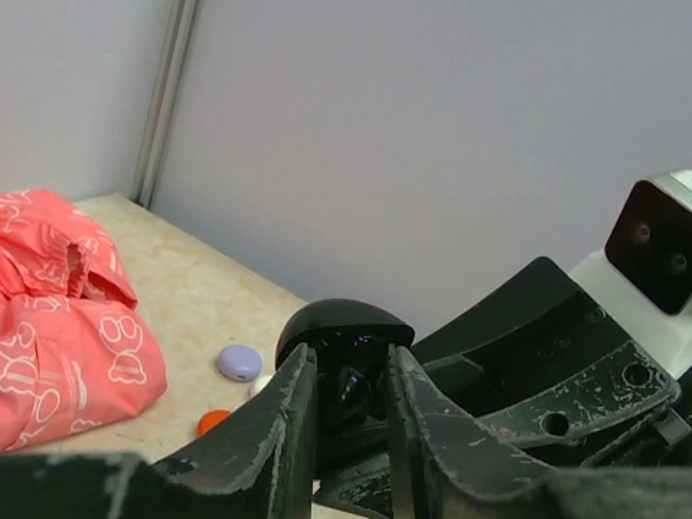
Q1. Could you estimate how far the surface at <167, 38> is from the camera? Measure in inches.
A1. 33.2in

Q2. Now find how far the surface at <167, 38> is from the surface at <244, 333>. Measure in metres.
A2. 0.463m

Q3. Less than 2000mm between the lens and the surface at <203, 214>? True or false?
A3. true

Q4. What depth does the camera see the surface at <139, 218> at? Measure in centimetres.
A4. 86.2cm

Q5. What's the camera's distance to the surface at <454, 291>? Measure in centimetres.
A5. 79.0cm

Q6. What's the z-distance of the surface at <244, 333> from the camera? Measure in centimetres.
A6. 69.3cm

